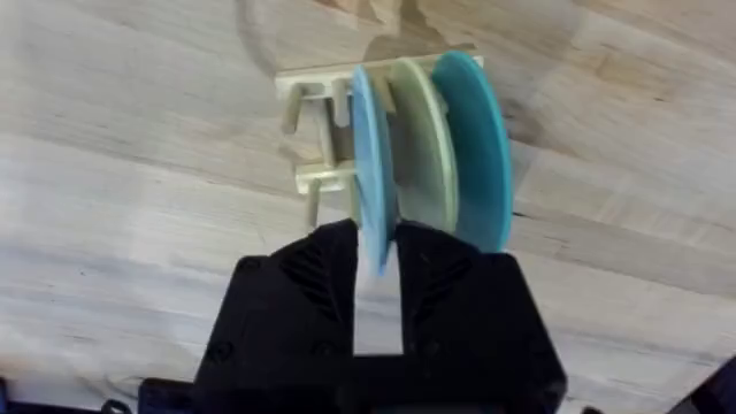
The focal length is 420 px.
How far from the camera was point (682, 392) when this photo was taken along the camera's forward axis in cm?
48.9

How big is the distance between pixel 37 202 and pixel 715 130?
1.618 ft

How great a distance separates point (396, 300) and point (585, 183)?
184 mm

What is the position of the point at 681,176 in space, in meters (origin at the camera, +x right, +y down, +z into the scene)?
(0.237, -0.019, 0.323)

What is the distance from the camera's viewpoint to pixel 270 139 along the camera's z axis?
0.943ft

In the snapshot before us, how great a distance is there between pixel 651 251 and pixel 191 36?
394mm

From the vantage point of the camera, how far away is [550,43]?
0.262 m

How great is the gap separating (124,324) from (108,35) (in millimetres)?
255

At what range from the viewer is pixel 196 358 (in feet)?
1.331

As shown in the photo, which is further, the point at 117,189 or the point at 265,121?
the point at 117,189

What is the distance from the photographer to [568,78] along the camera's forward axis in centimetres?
27.5

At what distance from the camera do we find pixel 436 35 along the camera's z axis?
0.256m

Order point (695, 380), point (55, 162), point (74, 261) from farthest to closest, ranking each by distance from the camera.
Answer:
1. point (695, 380)
2. point (74, 261)
3. point (55, 162)

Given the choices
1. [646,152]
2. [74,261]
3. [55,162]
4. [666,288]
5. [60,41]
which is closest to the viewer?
[60,41]

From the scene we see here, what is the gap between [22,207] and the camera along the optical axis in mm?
306

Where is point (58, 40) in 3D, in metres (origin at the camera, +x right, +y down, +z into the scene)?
(-0.185, -0.094, 0.246)

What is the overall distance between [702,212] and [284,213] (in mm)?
338

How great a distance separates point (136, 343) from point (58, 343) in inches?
2.70

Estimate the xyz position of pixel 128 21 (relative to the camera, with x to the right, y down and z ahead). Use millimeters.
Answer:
(-141, -104, 243)

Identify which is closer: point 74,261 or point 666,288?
point 74,261

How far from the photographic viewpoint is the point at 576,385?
46.8 centimetres

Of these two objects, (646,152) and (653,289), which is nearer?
(646,152)

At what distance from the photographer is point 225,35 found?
25.0 cm
